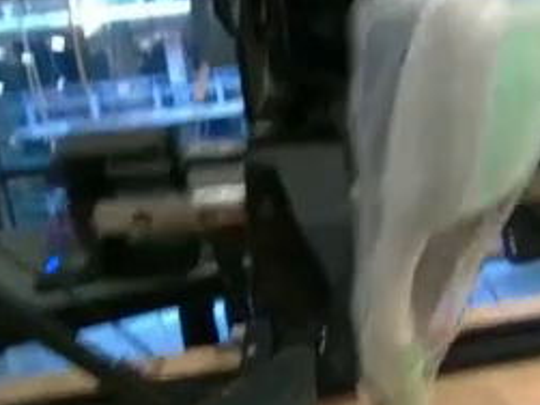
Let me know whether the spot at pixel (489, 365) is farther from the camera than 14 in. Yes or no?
yes
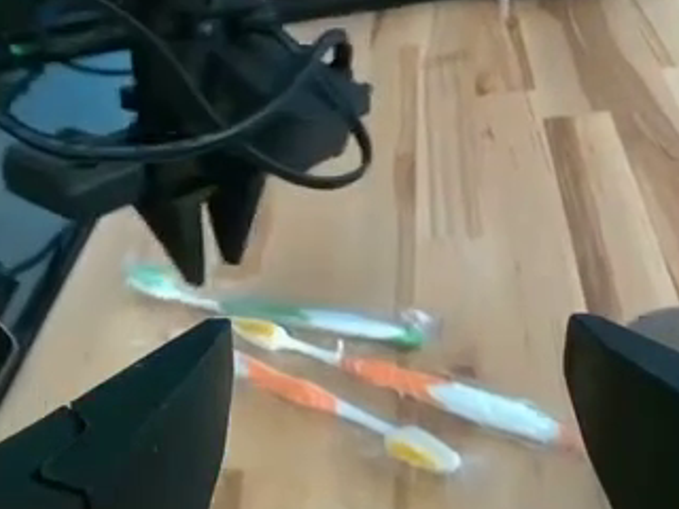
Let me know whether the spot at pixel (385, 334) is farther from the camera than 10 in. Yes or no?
yes
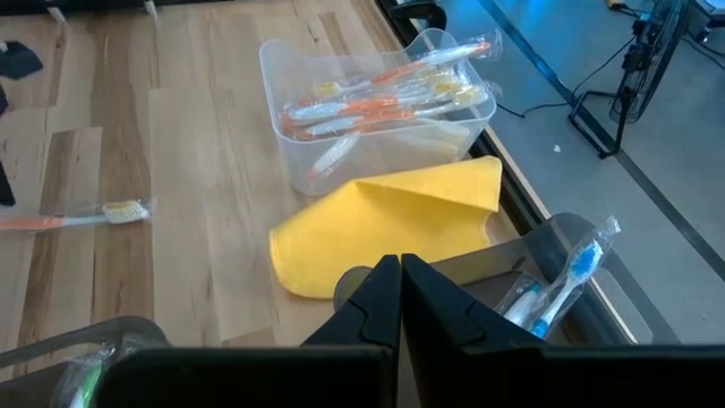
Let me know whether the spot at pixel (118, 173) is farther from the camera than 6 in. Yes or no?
yes
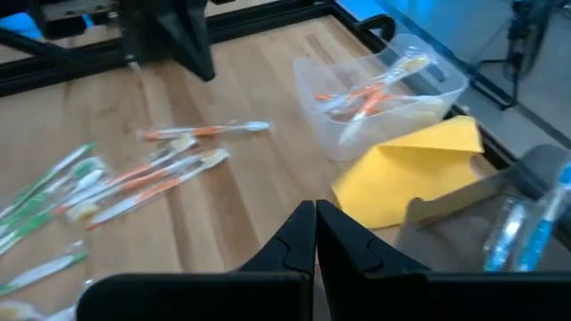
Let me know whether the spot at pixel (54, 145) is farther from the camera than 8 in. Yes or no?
yes
